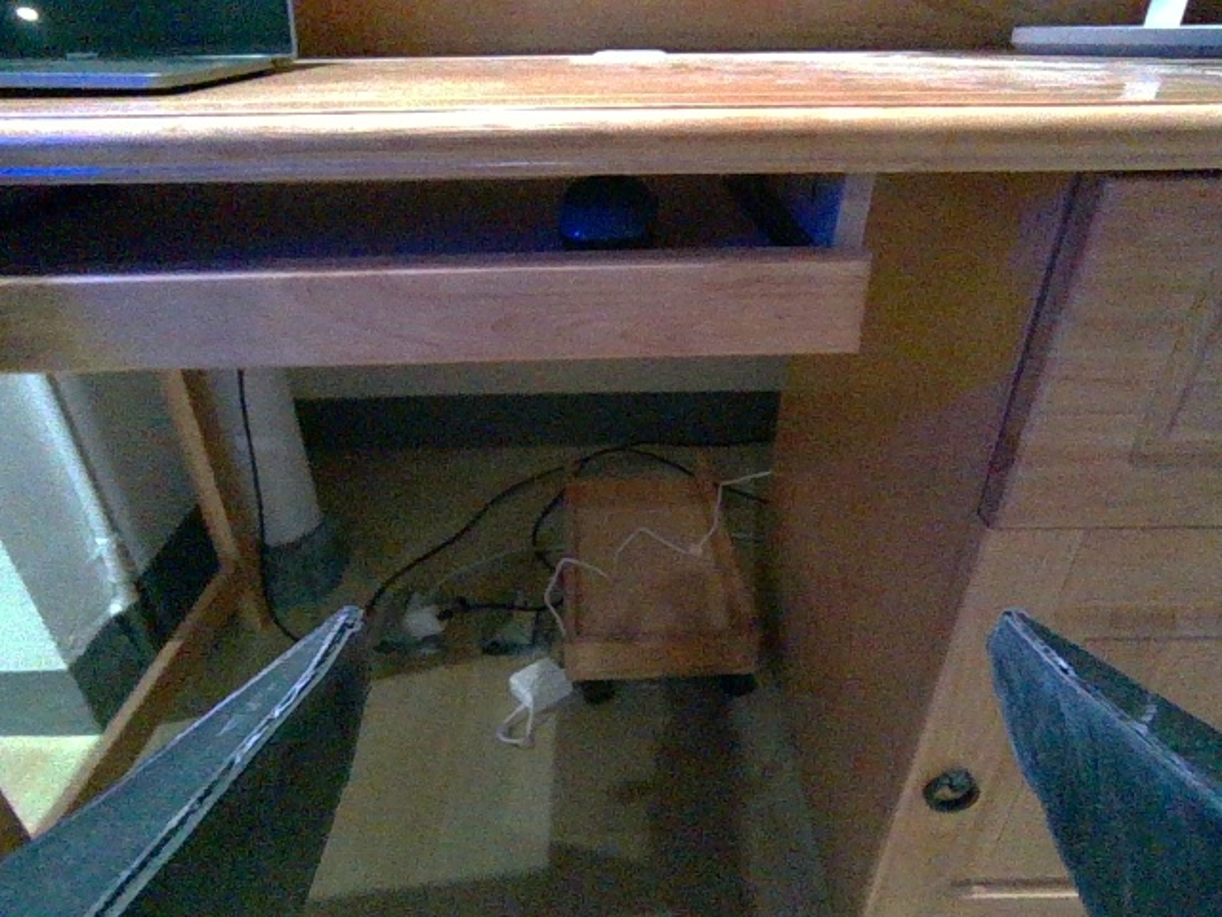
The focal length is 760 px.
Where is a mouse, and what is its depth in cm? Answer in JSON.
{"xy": [608, 213], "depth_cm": 35.2}
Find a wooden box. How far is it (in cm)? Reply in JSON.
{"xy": [653, 575], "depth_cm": 109.8}
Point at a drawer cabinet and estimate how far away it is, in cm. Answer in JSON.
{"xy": [1089, 480], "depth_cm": 41.6}
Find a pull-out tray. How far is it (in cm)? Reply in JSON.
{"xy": [442, 308], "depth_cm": 34.3}
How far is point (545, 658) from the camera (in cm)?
105.7
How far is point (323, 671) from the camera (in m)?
0.085
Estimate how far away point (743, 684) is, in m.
1.009
